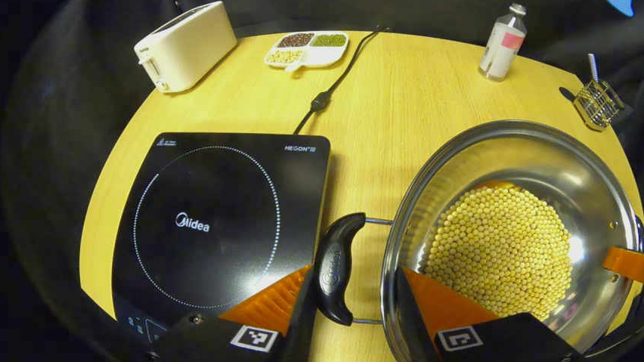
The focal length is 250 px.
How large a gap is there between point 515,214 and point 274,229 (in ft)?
0.745

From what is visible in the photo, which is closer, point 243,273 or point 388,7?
point 243,273

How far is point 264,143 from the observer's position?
0.267m

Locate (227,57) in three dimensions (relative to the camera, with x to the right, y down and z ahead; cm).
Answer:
(-24.2, -33.1, 48.6)

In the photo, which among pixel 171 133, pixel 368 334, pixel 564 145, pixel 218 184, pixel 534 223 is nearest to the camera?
pixel 564 145

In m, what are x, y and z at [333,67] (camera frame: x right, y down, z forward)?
(0.015, -0.237, 0.403)

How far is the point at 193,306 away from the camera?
190 mm

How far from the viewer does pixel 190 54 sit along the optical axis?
0.375 meters

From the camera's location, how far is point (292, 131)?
334 millimetres

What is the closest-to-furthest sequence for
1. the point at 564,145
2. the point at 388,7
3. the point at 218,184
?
1. the point at 564,145
2. the point at 218,184
3. the point at 388,7

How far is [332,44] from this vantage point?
0.422 meters

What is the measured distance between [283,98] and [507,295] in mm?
418

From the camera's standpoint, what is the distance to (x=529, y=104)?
0.309m

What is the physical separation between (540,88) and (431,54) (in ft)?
0.876

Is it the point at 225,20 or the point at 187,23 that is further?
the point at 225,20

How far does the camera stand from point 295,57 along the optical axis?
1.344 feet

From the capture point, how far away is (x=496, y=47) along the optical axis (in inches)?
11.03

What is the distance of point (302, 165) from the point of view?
248mm

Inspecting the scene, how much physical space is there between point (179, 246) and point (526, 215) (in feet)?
1.159

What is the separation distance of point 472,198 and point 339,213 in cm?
14.1

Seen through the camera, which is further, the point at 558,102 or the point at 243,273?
the point at 558,102

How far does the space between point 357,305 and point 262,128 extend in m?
0.292

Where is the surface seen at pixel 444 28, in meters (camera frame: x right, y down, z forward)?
(0.276, -0.413, 0.410)
